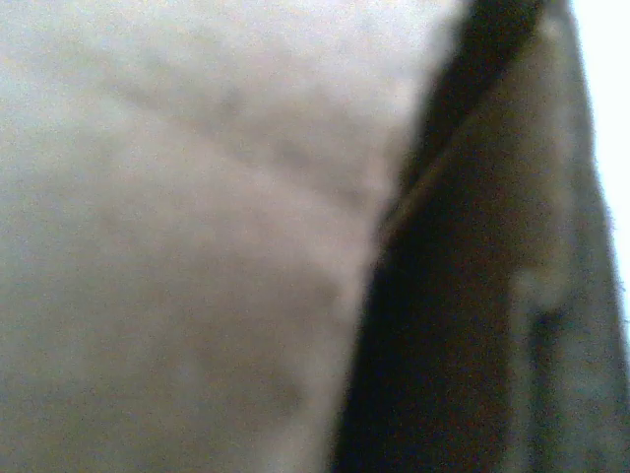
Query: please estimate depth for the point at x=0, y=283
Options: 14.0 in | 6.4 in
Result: 6.4 in
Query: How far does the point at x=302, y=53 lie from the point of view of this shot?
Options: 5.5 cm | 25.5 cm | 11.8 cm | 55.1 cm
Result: 25.5 cm
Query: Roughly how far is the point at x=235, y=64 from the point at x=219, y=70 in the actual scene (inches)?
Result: 0.5 in
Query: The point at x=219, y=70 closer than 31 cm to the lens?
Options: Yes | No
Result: Yes
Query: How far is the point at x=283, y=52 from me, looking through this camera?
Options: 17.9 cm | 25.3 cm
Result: 25.3 cm
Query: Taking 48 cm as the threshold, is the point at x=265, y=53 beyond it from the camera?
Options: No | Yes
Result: No
